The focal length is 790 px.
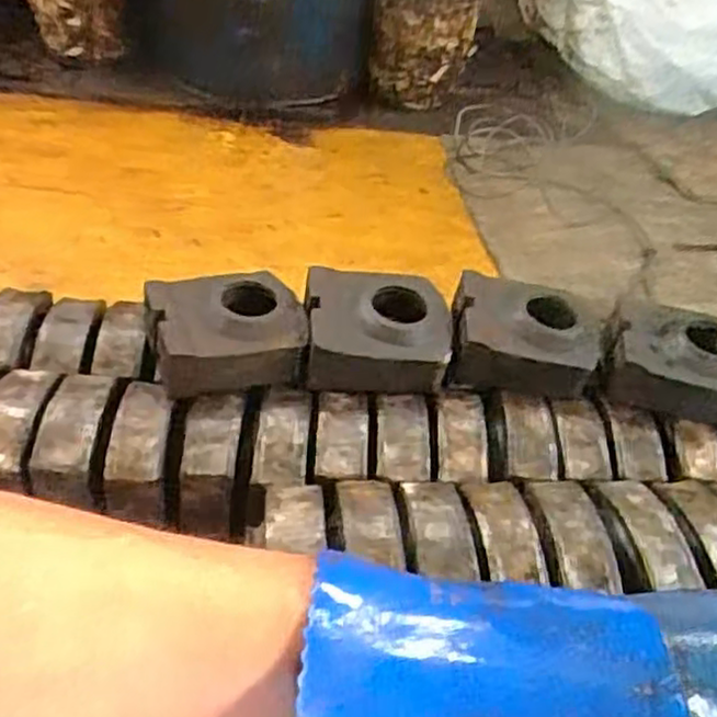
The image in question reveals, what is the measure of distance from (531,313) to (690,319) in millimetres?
222

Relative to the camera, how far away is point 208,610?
256 mm

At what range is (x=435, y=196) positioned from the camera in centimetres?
194.6

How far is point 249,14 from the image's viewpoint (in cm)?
201.1

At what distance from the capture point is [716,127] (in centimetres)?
235.9

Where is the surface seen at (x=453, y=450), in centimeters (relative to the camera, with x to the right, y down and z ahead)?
(11.5, 11.0, 95.2)

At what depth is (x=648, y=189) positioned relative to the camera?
6.550ft

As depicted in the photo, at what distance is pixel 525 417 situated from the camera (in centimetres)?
99.9

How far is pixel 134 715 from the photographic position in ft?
0.797

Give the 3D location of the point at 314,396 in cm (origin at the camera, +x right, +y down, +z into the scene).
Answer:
(-5.6, 4.7, 99.7)

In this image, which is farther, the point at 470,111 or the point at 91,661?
the point at 470,111

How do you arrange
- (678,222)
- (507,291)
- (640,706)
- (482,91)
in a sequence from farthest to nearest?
(482,91) → (678,222) → (507,291) → (640,706)

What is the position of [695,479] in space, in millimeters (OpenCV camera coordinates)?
(417, 149, 966)

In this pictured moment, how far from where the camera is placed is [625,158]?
2.078 meters

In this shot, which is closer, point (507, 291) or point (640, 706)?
point (640, 706)

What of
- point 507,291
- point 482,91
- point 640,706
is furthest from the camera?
point 482,91

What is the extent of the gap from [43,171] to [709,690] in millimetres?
1780

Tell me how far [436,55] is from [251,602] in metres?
2.102

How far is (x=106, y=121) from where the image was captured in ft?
6.504

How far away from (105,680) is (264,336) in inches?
29.15

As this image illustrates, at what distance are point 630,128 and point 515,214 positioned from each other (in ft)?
2.033

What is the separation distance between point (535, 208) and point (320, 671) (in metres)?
1.765

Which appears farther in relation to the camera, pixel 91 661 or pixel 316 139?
pixel 316 139
